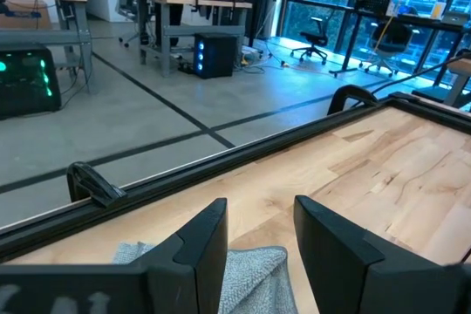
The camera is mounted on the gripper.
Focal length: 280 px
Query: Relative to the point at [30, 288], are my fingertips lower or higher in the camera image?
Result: Higher.
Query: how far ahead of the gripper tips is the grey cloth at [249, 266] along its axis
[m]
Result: 0.095 metres.
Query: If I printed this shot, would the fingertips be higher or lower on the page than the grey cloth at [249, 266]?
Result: Higher.
